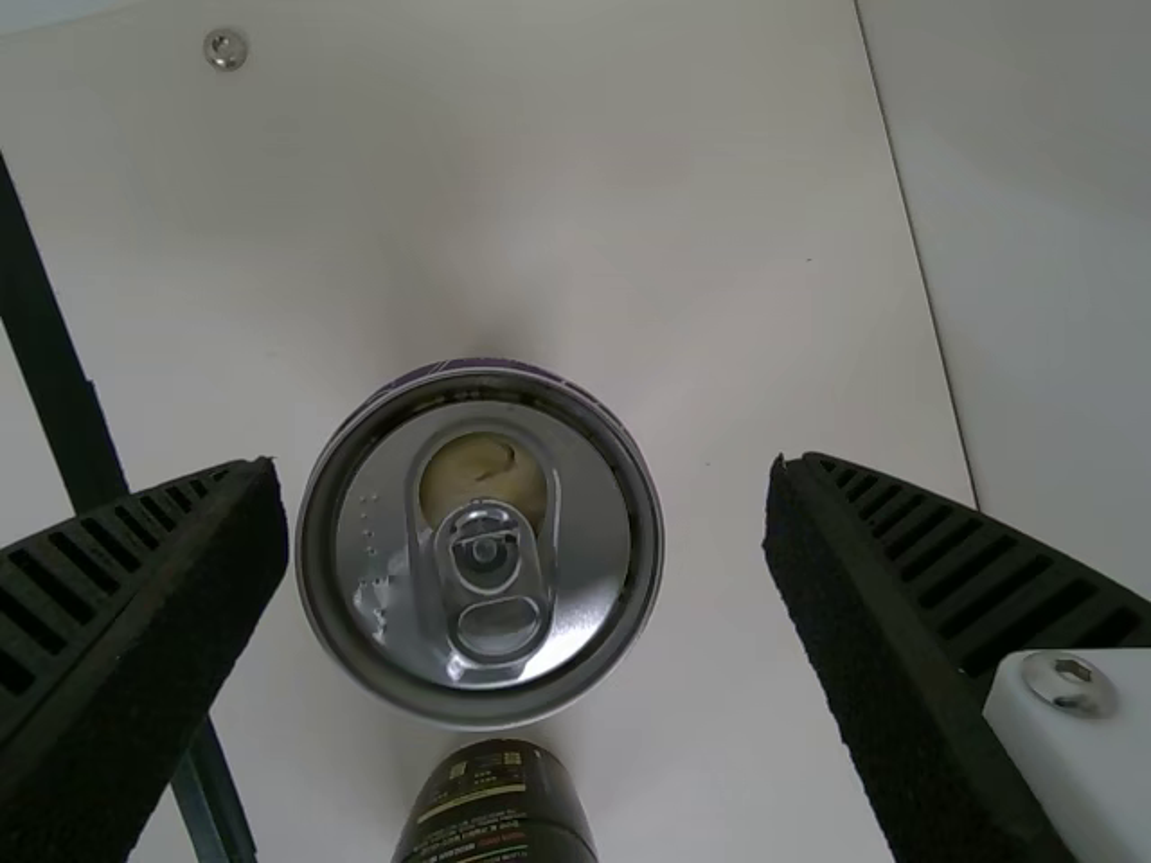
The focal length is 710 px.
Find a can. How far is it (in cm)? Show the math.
Location: (481, 525)
Edges: (380, 694), (582, 390)
Apparent size = √((582 − 380)² + (694 − 390)²) = 365 px
Physical size ≈ 5.4 cm
Distance from the camera = focal length × physical size ÷ apparent size = 710 × 5.4 ÷ 365 = 10.5 cm
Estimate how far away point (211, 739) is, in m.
0.248
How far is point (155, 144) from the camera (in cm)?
23.5
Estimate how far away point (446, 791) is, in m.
0.223
